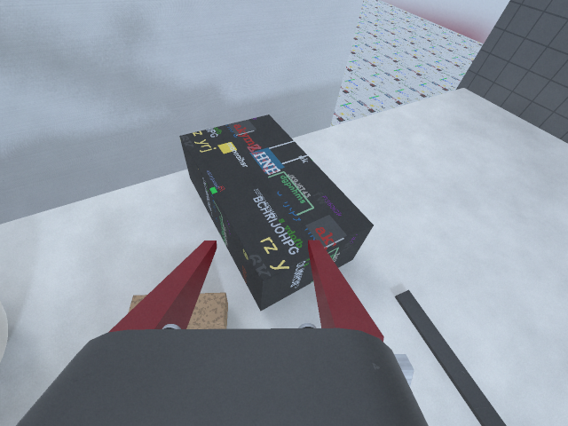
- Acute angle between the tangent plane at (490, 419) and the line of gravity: 90 deg
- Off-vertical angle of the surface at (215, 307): 90 deg
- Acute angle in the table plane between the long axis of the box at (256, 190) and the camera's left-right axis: 59 deg
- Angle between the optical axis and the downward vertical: 39 deg
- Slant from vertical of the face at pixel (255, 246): 90 deg
